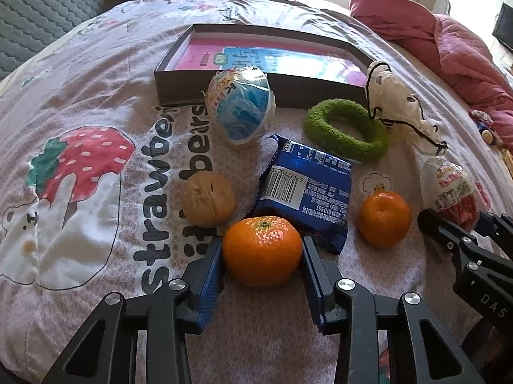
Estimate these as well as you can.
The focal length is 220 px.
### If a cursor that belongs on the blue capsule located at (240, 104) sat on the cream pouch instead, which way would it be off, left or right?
right

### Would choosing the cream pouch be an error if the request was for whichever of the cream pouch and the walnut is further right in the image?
no

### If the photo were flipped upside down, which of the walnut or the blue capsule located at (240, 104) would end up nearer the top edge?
the walnut

